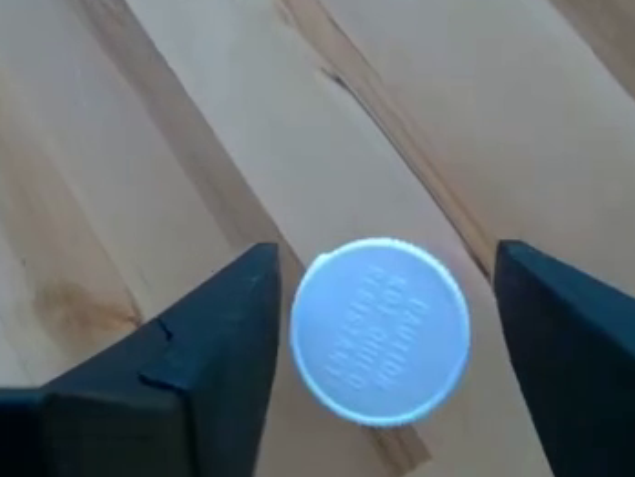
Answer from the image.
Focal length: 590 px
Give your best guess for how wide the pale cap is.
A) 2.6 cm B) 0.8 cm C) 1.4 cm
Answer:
A) 2.6 cm
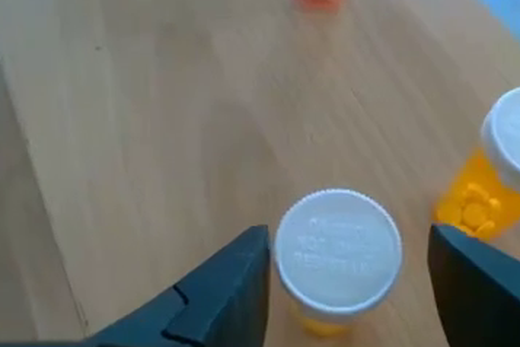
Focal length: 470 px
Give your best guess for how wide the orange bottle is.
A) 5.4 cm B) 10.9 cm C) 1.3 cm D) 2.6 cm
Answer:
D) 2.6 cm
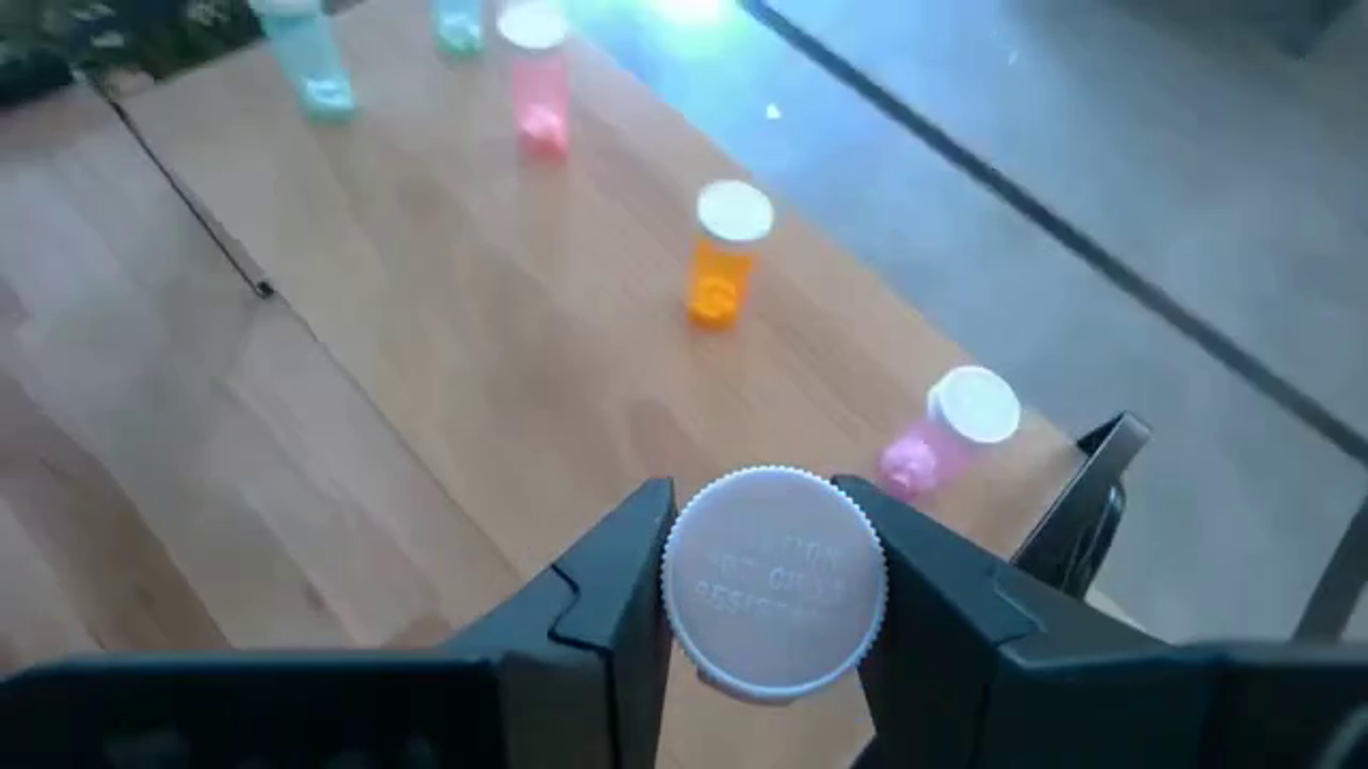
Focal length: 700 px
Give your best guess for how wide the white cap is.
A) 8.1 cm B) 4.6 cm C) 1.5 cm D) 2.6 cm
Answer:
D) 2.6 cm
